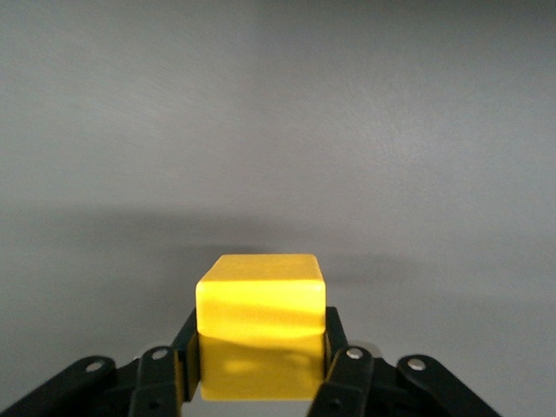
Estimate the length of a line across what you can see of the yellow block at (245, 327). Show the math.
Physical size ≈ 4.9 cm
Opposite edges: (197, 327), (324, 327)
Apparent size = 324 − 197 = 127 px
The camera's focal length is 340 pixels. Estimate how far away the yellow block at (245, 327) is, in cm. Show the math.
Distance = focal length × physical size / apparent size = 340 × 4.9 / 127 = 13.1 cm
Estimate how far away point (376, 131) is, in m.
0.256
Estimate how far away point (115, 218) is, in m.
0.267
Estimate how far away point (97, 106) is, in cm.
25.3
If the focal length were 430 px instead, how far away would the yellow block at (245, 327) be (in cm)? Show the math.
Distance = focal length × physical size / apparent size = 430 × 4.9 / 127 = 16.6 cm
